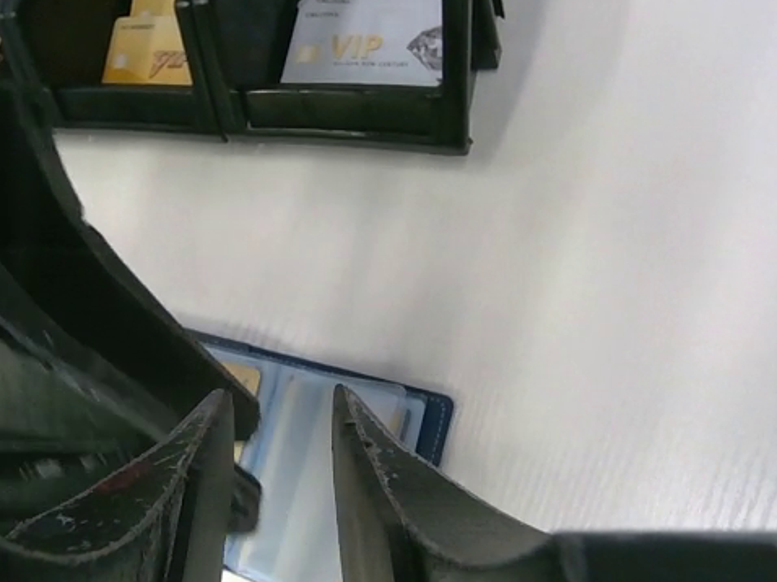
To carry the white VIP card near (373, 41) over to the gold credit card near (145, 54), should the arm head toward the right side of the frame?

No.

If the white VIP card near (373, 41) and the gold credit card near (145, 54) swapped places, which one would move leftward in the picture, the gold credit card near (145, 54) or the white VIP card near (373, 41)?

The white VIP card.

